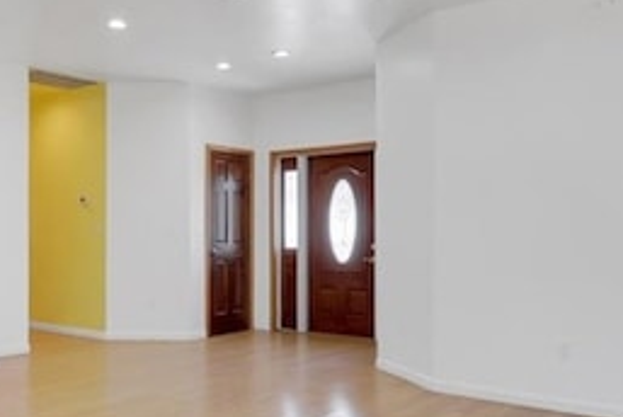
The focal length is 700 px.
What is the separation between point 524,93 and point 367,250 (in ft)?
10.8

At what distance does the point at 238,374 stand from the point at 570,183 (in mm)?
2994

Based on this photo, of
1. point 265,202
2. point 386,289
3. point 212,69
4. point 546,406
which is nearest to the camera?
point 546,406

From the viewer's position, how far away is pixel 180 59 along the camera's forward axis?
6.81 metres

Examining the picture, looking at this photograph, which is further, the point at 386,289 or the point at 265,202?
the point at 265,202

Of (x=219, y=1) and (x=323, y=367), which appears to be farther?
(x=323, y=367)

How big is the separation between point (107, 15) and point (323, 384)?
3.35m

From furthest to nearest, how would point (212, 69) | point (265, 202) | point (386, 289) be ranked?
point (265, 202)
point (212, 69)
point (386, 289)

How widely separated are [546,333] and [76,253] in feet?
17.6

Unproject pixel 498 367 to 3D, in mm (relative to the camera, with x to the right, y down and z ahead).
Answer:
(1298, 1129, 5072)

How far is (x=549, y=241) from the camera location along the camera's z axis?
4.90 meters

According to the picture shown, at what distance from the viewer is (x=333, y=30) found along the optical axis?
5.94 m

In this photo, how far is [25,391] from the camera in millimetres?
5127

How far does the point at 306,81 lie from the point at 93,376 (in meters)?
4.03

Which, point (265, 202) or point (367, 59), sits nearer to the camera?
point (367, 59)

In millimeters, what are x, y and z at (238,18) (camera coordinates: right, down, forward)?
(-591, -1484, 5514)

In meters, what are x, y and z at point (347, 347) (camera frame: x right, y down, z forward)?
(0.35, 1.46, 7.34)

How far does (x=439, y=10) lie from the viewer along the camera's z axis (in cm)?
539

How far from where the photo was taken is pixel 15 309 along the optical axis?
262 inches

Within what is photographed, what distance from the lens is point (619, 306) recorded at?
4643mm

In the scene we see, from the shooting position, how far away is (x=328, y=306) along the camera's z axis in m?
8.25

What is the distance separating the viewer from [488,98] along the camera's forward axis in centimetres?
518

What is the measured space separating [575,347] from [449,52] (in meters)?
2.28
